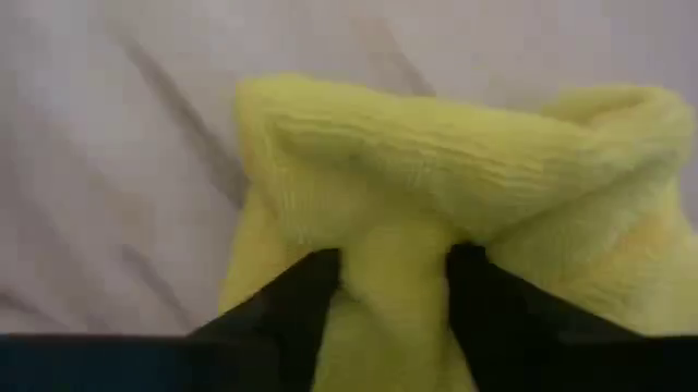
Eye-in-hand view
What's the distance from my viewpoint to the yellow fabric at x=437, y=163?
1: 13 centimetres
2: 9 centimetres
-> 2: 9 centimetres
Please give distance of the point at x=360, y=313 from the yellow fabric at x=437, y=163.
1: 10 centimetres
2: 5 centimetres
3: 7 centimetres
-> 2: 5 centimetres
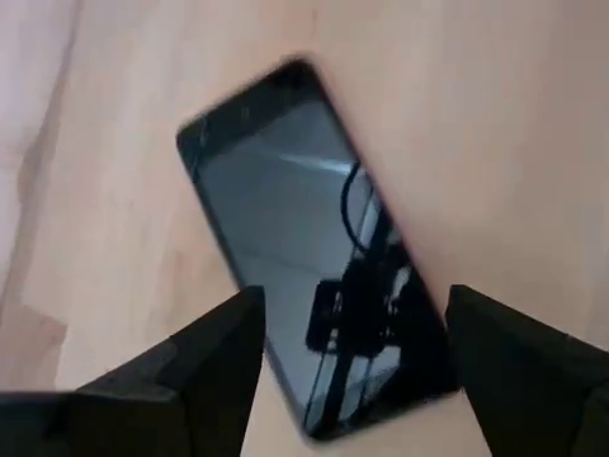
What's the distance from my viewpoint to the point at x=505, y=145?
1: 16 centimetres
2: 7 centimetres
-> 1: 16 centimetres
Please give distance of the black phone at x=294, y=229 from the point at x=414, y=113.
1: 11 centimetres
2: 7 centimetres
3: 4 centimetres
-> 2: 7 centimetres
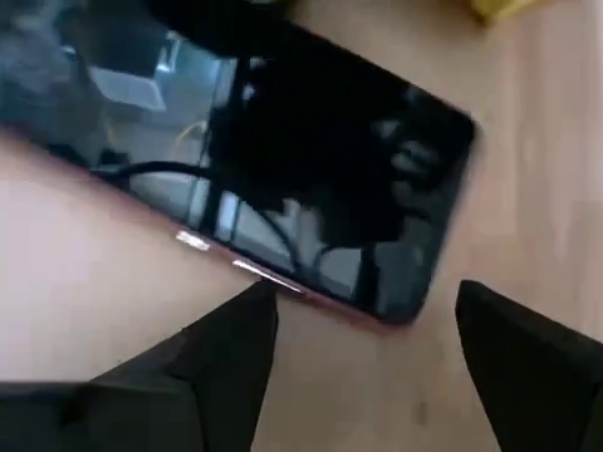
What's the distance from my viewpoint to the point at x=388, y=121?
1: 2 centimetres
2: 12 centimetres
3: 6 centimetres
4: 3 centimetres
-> 2: 12 centimetres
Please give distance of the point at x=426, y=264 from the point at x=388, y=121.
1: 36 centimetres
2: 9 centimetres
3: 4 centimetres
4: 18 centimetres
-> 3: 4 centimetres
